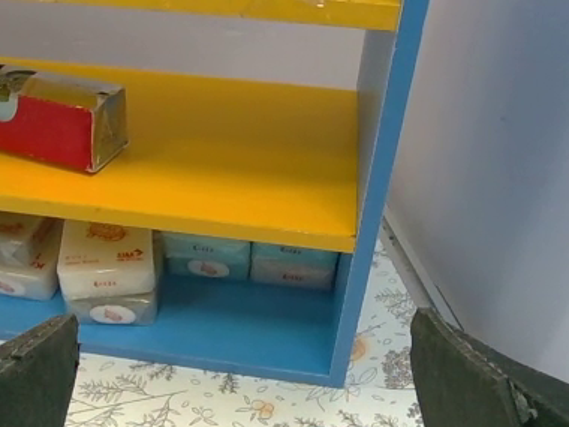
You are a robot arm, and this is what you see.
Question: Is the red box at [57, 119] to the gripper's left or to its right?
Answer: Left

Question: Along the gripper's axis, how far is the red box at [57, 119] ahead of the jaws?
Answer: Around 8.6 in

